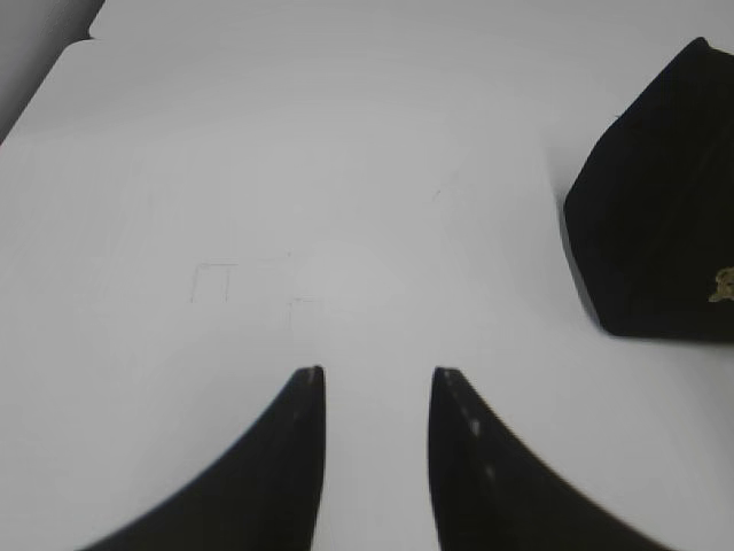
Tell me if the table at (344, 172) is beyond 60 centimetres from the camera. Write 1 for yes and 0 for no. 0
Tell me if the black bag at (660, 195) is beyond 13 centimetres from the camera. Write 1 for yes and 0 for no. 1
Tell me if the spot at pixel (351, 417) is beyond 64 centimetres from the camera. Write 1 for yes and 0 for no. 0
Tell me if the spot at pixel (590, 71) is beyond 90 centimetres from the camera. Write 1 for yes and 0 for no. 0
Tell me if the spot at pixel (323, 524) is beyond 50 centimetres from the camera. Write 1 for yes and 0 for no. 0
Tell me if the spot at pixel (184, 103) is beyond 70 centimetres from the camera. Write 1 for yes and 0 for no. 0
